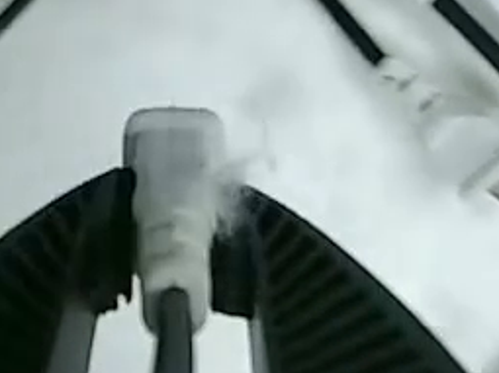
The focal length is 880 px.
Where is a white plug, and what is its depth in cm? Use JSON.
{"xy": [171, 157], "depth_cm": 13.2}
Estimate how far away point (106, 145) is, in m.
0.218
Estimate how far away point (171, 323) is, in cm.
11.2
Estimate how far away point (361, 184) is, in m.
0.218
